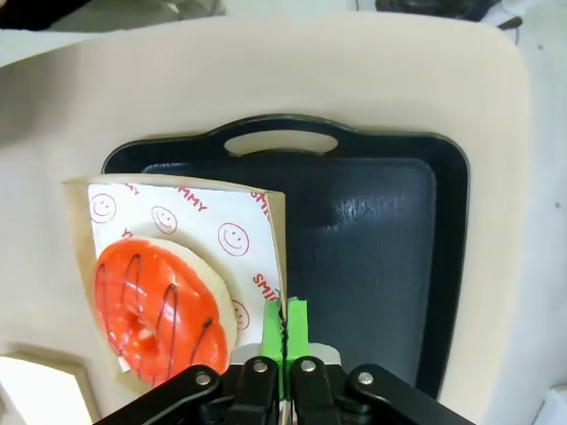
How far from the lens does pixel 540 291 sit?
1181 mm

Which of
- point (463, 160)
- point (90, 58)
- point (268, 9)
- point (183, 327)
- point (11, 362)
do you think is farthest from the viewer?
point (268, 9)

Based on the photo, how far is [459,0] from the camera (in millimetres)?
774

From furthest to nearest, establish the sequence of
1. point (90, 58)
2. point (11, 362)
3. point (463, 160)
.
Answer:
1. point (11, 362)
2. point (90, 58)
3. point (463, 160)

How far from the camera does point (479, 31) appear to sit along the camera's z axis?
264mm

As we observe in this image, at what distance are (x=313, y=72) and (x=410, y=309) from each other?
216 mm

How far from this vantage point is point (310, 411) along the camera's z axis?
0.08 meters

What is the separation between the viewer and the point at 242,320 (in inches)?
6.58

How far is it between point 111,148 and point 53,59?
0.370ft

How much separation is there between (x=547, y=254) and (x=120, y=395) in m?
1.44

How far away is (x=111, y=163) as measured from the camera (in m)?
0.27

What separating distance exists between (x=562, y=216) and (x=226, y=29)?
140.8cm

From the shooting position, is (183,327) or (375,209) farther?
(375,209)

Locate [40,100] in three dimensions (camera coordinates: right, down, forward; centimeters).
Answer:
(-23.2, -10.9, 28.8)

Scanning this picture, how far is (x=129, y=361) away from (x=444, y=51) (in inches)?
12.62

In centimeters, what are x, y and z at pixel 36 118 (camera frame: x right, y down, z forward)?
(-23.7, -9.2, 29.2)

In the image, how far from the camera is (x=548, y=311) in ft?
3.93

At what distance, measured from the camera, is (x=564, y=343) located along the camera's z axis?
123.0 centimetres

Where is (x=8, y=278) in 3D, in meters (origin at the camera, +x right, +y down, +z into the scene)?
(-0.306, 0.071, 0.326)

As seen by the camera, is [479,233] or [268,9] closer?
[479,233]

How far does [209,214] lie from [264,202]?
27 mm

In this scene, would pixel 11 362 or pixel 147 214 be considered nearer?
pixel 147 214

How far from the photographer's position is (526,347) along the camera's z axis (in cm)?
122.7
